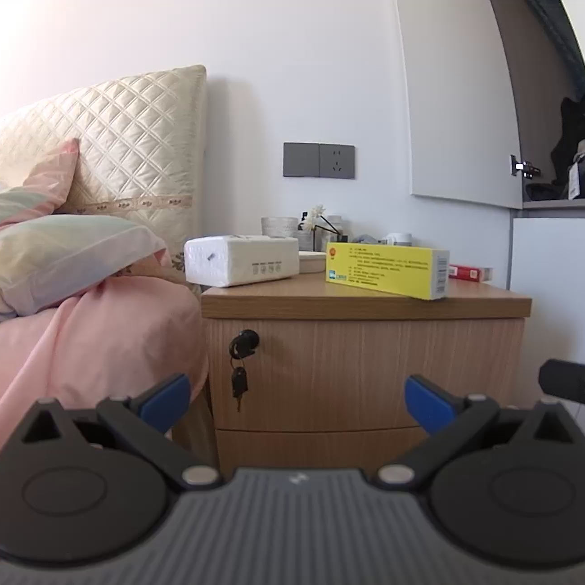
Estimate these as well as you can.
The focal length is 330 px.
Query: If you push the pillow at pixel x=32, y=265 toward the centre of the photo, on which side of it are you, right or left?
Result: left
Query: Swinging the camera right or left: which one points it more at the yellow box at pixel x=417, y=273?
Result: right
